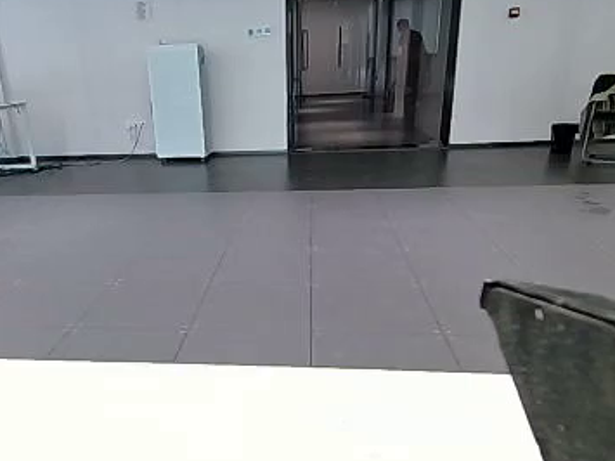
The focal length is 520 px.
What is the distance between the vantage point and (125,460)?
352mm

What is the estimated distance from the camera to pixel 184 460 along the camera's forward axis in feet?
1.151

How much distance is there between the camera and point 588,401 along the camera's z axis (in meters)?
0.073

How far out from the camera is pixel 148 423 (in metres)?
0.387

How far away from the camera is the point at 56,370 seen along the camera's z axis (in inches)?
18.01

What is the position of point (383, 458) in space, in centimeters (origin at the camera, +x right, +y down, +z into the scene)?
(5.3, 15.9, 35.6)

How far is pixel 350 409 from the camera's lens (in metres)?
0.406

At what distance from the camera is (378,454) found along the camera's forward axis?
360mm

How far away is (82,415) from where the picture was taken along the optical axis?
0.398m

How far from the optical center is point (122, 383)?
436 mm
